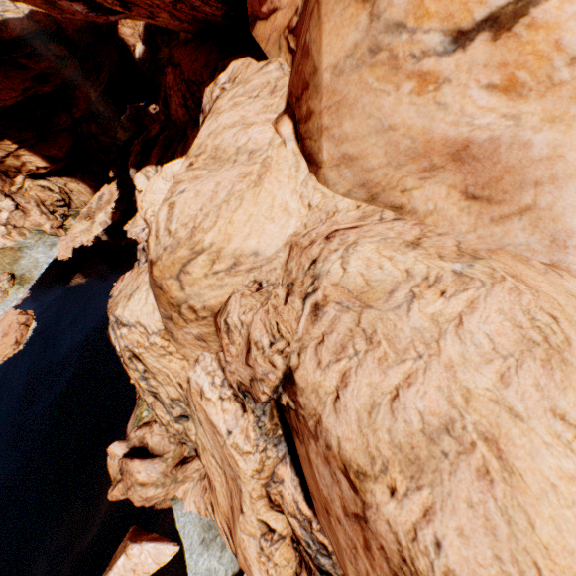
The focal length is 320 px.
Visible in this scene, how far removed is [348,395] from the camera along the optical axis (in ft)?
11.5

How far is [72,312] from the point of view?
21.0 metres

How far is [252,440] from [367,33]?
24.4ft

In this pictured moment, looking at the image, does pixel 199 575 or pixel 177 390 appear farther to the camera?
pixel 199 575

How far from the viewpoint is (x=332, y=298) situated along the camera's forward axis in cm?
410

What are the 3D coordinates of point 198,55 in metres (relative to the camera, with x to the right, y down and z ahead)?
(-4.54, -11.85, 15.68)

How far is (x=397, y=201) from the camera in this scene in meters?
5.25

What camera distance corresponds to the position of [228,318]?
5.25 metres

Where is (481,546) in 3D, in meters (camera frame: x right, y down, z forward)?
(1.47, 1.97, 2.51)

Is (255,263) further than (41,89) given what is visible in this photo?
No

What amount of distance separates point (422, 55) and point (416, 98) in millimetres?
506

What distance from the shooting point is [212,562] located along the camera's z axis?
9.61 metres

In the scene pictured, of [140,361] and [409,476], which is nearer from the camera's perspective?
[409,476]

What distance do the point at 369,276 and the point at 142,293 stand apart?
619 centimetres

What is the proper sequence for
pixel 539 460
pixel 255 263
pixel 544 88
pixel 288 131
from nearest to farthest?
pixel 539 460 → pixel 544 88 → pixel 255 263 → pixel 288 131

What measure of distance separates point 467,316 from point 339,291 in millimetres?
1438

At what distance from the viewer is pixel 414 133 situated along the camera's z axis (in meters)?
4.59

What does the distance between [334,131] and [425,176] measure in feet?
5.43

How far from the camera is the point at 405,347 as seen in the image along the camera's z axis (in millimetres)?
3481

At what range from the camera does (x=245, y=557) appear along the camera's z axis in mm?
8058

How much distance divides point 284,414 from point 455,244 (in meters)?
4.62

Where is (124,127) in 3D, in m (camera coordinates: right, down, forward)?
(-26.62, -26.16, 50.22)

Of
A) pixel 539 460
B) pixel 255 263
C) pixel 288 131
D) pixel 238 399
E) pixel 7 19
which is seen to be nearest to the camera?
pixel 539 460
